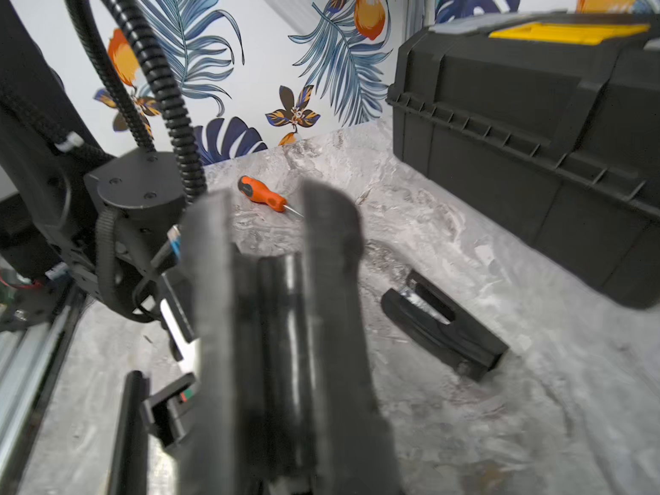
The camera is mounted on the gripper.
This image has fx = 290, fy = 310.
Q: For alignment with the yellow latch at 548,33, how should the TCP move across and up or down in its own frame in centimetres? Roughly is fine. Use a full sentence.
A: To point right at the yellow latch at 548,33, I need to shift 26 centimeters right and 15 centimeters up.
Q: Relative to where the hand is now, is the screwdriver at 253,188 left or right? Use a full sentence.
A: In the photo, the screwdriver at 253,188 is found to the left of the gripper.
Q: the move, not forward, that aims the claw at the black toolbox at 568,128 in centimetres? Roughly is fine. Use a full sentence.
A: The in-plane displacement between the gripper axis and the black toolbox at 568,128 amounts to 23 centimeters right and 6 centimeters up.
Q: how far in front of the tool tip is the black toolbox at 568,128, along the approach
Give it in centimetres. Roughly is fine. Use a full sentence.
A: Along the tool axis, the black toolbox at 568,128 sits beyond the tool tip by 21 centimeters.
